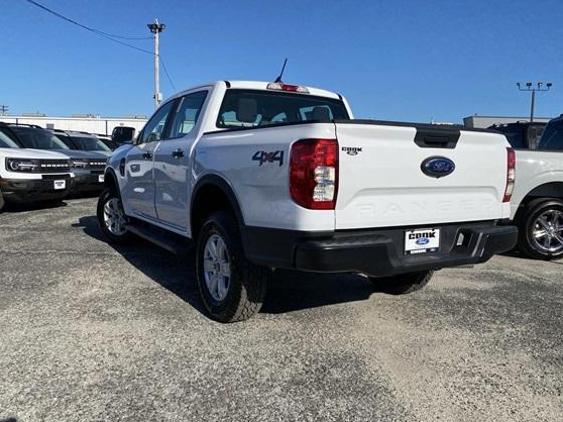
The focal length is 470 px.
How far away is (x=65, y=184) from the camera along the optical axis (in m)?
9.55

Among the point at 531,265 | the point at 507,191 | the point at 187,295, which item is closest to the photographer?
the point at 507,191

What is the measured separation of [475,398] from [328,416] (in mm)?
865

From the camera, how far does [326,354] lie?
311cm

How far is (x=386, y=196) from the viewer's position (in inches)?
116

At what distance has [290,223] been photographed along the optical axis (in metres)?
2.81

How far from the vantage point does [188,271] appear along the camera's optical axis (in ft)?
17.3

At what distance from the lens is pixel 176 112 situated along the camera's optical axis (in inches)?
193

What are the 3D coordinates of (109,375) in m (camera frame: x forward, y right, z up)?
(2.82, -1.02, -0.97)

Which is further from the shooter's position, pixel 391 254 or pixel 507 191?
pixel 507 191

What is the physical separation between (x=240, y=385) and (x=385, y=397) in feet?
2.71

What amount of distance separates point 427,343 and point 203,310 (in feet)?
5.87

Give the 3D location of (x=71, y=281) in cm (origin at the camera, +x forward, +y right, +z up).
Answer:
(475, -209, -70)

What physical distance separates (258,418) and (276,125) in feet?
5.64

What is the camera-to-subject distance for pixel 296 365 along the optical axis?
295 centimetres

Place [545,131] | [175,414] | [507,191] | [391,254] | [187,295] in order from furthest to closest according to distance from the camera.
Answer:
1. [545,131]
2. [187,295]
3. [507,191]
4. [391,254]
5. [175,414]

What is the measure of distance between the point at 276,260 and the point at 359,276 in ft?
7.66

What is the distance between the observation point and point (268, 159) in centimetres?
296

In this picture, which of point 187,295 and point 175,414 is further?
point 187,295

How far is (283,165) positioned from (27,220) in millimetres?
7212

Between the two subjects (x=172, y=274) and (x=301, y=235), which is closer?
(x=301, y=235)

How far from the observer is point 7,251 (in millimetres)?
5969

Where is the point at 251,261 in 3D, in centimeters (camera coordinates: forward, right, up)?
(315, -20, -34)
